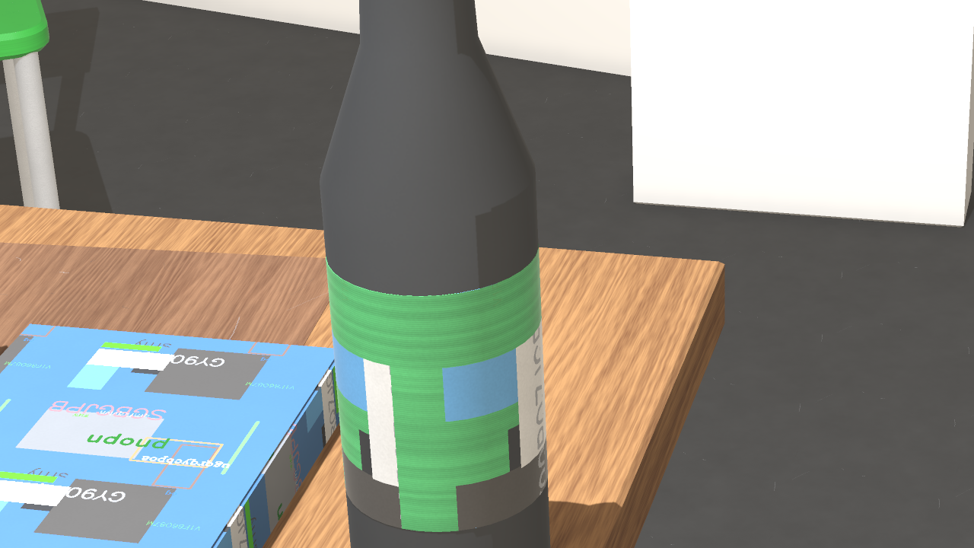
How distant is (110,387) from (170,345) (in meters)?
0.033

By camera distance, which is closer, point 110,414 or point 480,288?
point 480,288

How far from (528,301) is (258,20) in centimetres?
329.4

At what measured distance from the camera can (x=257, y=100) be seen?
3535 millimetres

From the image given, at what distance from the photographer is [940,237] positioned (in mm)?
2981

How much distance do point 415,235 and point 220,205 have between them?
2.602m

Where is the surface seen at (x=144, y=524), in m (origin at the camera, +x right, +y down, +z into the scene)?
(-0.104, 0.076, 0.688)

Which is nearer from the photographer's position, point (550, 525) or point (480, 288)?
point (480, 288)

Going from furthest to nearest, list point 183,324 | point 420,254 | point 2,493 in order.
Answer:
point 183,324
point 2,493
point 420,254

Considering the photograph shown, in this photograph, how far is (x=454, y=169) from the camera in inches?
23.71

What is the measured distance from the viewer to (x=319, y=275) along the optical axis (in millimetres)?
891

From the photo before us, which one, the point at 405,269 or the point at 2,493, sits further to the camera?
the point at 2,493

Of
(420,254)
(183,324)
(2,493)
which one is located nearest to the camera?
(420,254)

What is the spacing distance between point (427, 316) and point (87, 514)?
5.75 inches

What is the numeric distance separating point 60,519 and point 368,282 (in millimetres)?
144

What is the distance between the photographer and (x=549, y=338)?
83.5cm

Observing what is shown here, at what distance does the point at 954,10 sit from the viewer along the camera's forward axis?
2.875m

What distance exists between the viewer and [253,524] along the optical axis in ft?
2.316

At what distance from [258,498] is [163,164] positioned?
8.714 ft

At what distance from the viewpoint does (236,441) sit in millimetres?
730

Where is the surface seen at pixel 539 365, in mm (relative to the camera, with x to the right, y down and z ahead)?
(15, 26, 647)

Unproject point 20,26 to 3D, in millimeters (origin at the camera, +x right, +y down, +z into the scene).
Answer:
(-515, -274, 2509)

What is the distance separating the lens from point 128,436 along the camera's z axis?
2.415 ft
